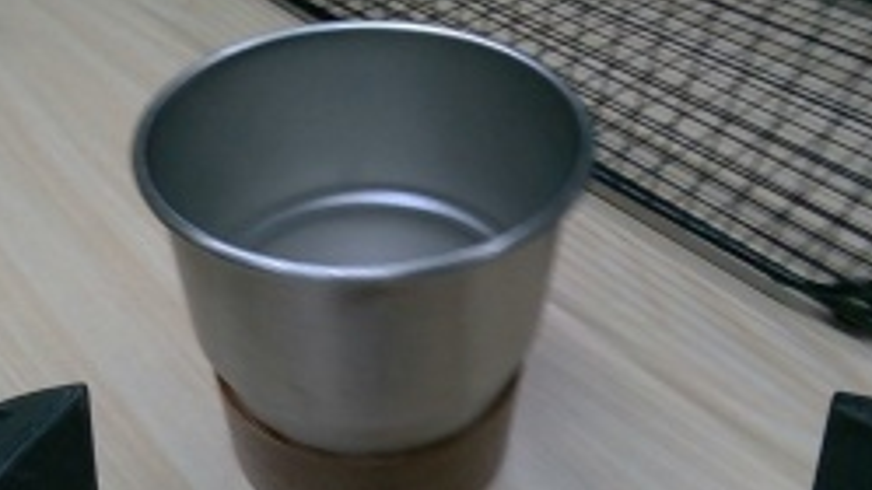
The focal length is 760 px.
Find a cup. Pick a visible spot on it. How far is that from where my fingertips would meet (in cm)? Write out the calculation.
Where the fingertips would meet: pixel (433, 401), depth ≈ 11.2 cm
Cup: pixel (362, 155), depth ≈ 17.9 cm
Ahead = object depth − fingertip depth = 17.9 − 11.2 = 6.7 cm
Right of the fingertips ≈ -1.1 cm
Down from the fingertips ≈ -5.4 cm
Distance = √(ahead² + right² + down²) = √(6.7² + (-1.1)² + (-5.4)²) = 8.7 cm
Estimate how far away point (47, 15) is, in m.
0.347
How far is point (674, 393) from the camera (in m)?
0.198
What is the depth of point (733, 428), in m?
0.191
